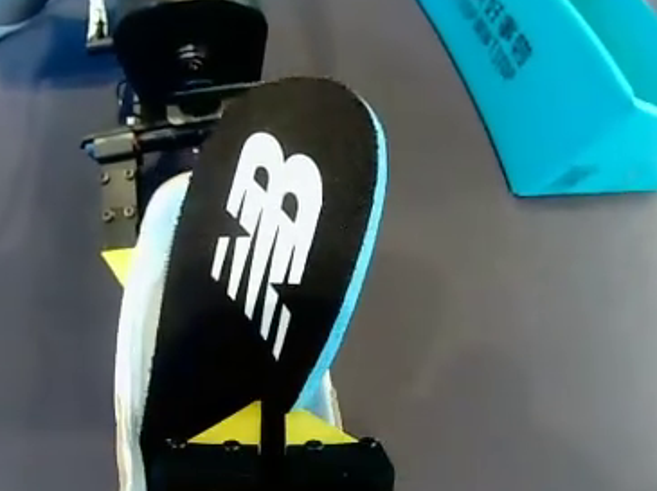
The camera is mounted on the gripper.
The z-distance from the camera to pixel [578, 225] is 29.6 centimetres.
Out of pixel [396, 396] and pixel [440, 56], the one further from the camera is pixel [440, 56].
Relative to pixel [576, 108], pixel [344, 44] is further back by 10.6 centimetres.
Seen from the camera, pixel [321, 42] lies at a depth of 30.6 centimetres.
